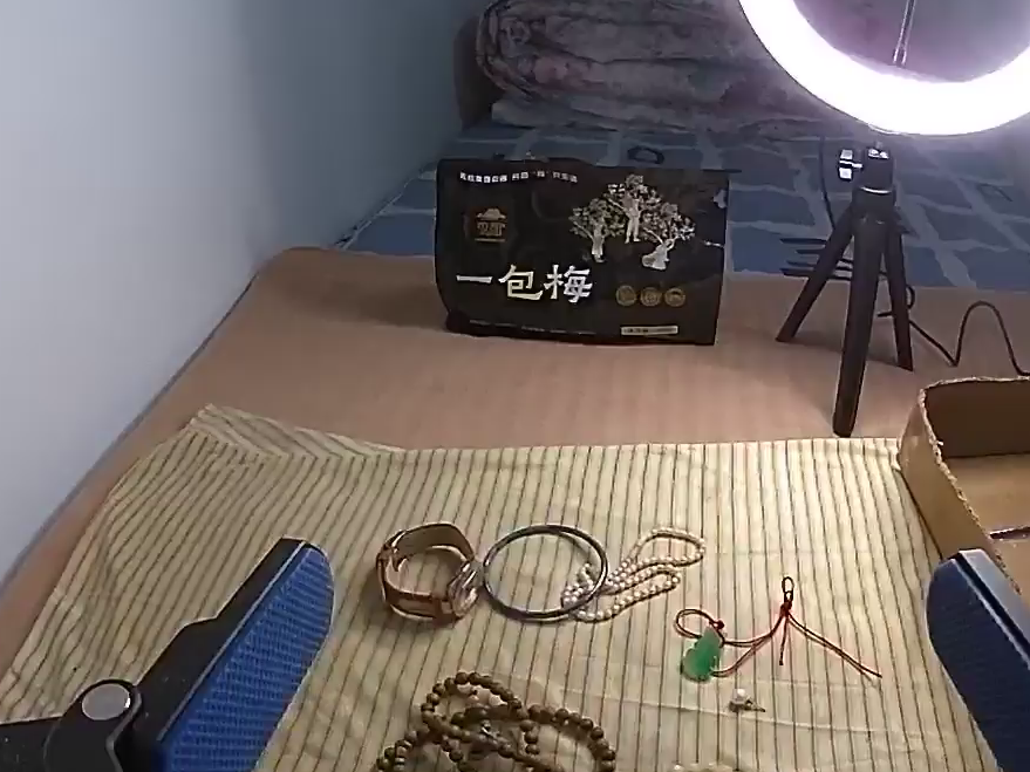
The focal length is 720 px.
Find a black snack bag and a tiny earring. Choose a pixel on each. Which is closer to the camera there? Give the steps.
Black snack bag: at (580, 250), depth: about 57.8 cm
Tiny earring: at (745, 703), depth: about 31.6 cm
Compare the depths: 31.6 < 57.8
Closer to the camera: tiny earring
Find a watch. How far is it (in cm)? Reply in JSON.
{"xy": [422, 573], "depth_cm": 38.5}
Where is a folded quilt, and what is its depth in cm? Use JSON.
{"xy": [609, 35], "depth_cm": 116.6}
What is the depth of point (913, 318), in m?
0.659
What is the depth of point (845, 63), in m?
0.443
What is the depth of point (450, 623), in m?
0.357
